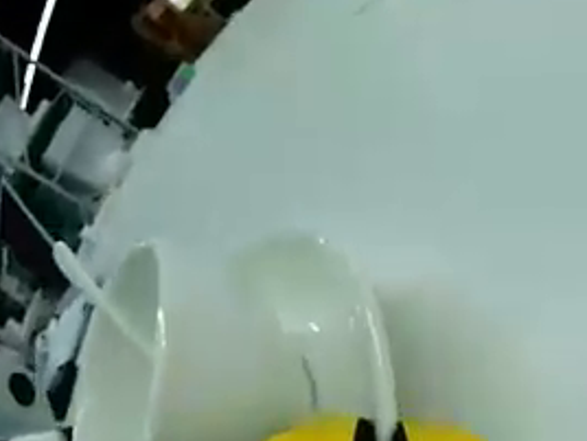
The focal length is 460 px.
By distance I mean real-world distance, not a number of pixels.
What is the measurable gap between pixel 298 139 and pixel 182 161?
355mm

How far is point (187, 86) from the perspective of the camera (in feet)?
3.771

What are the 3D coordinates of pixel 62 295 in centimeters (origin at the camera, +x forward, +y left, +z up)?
(87.4, 48.7, -15.5)

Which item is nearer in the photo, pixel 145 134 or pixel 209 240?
pixel 209 240

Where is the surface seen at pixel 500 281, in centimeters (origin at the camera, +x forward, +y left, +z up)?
(13.7, -6.5, -2.0)

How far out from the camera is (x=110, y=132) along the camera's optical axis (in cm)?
259.9

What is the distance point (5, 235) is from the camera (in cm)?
88.0

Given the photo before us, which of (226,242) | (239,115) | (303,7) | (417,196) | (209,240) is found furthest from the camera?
(303,7)

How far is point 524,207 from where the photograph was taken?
14.2cm

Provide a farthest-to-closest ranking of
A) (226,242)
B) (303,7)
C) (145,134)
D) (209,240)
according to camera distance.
(145,134), (303,7), (209,240), (226,242)

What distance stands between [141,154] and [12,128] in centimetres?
184.0

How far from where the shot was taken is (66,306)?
35.80 inches

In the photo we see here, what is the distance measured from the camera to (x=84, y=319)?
28.32 inches

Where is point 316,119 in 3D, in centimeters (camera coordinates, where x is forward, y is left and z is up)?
(32.6, -1.6, 7.2)

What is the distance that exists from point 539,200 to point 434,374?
0.068 metres

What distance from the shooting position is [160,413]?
0.317 feet

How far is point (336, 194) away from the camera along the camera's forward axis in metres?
0.249

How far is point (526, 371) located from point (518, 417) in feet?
0.045

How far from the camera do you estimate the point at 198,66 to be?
3.950 ft

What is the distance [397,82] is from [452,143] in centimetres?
8.2

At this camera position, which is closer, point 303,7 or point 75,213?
point 303,7

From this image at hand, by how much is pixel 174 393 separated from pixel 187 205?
42.4 centimetres

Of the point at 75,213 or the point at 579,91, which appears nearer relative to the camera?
the point at 579,91
